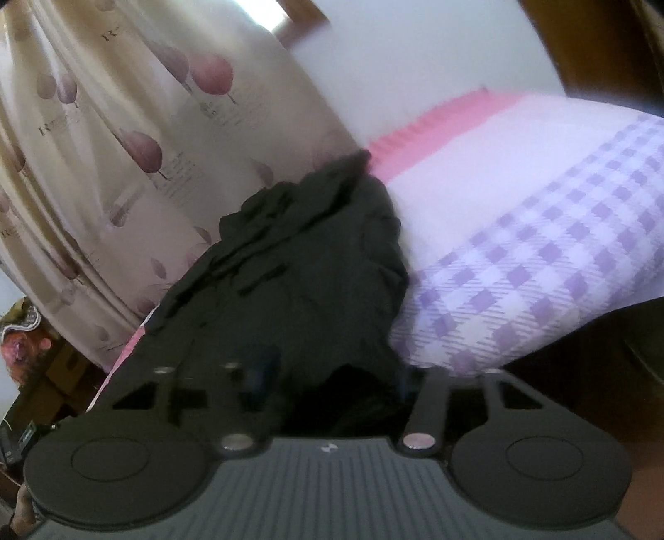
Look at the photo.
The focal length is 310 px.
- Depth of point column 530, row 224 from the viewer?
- 18.2 centimetres.
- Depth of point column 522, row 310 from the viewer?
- 14.1 centimetres.
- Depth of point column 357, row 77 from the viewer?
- 57.5 centimetres.
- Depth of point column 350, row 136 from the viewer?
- 66.2 centimetres.
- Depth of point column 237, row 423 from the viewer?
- 6.2 centimetres.
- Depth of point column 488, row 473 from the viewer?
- 4.4 centimetres.
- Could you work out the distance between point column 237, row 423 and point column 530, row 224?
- About 21.2 centimetres.
